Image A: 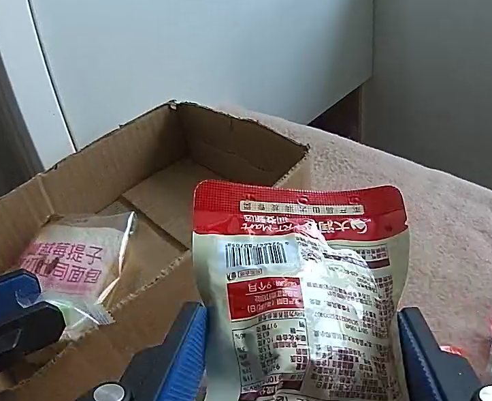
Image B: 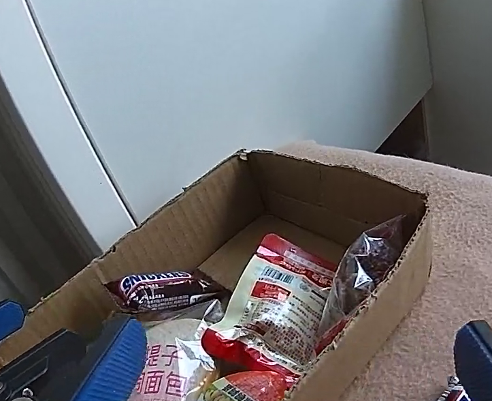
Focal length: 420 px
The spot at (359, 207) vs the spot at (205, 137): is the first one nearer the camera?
yes
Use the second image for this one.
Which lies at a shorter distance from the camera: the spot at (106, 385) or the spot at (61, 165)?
the spot at (106, 385)
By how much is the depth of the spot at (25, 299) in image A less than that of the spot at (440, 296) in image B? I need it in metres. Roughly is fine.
0.06 m
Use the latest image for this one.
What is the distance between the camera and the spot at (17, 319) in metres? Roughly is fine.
~0.21 m
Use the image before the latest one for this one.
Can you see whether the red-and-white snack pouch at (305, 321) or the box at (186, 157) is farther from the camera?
the box
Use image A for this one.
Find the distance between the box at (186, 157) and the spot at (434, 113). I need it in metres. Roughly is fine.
~0.56 m
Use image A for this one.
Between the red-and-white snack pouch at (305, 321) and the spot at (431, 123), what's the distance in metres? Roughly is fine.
~0.76 m
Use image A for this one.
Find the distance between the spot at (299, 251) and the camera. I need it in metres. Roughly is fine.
~0.13 m
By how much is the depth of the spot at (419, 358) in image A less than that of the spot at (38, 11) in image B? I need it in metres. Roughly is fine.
0.16 m
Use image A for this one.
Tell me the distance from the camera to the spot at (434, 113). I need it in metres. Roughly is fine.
~0.75 m
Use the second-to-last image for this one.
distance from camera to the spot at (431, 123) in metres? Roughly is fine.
~0.76 m
